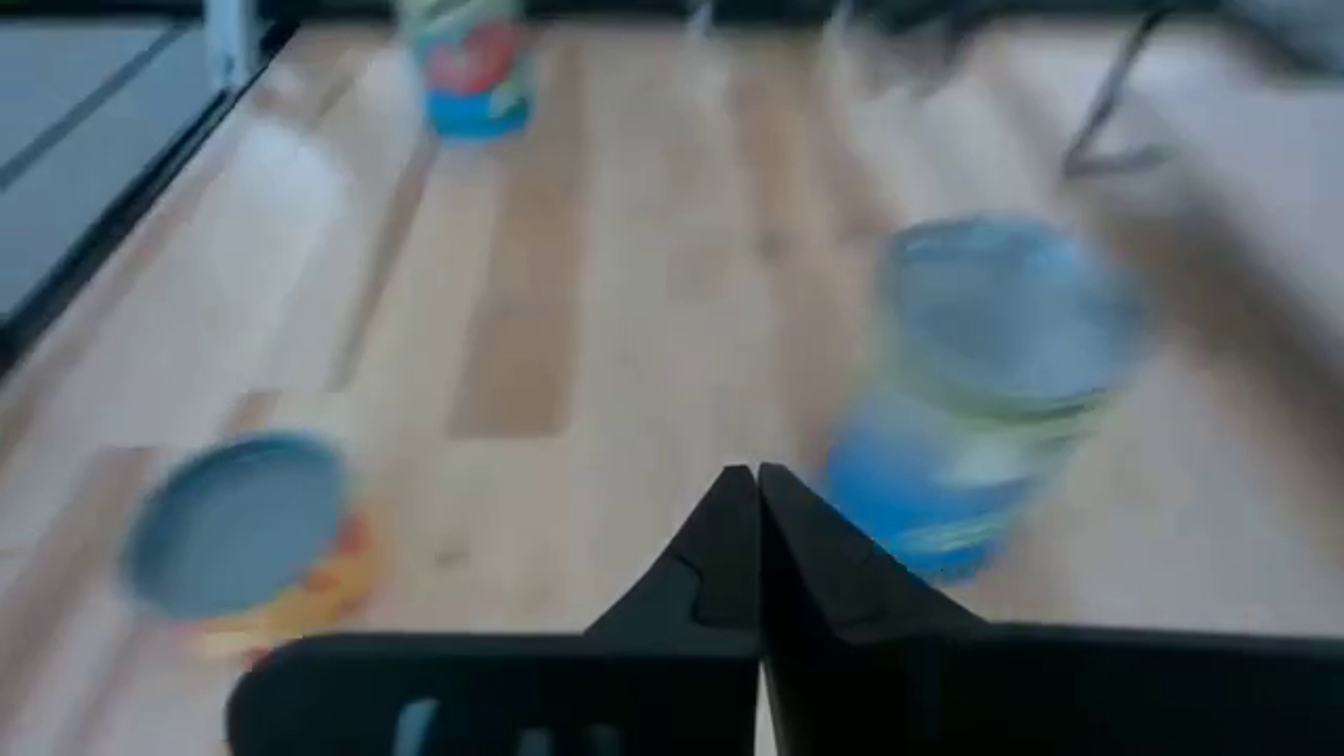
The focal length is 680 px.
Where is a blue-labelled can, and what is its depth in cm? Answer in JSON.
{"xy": [1004, 345], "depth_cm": 16.6}
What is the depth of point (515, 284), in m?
0.324
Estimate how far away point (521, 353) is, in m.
0.294
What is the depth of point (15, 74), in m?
0.459
